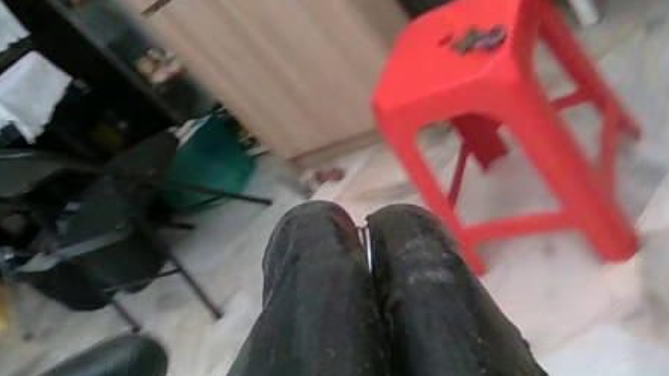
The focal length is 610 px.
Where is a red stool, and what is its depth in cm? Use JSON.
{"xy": [484, 87], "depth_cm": 87.8}
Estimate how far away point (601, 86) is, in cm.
110.0
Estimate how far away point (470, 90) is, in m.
0.89
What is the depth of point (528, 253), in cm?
115.3
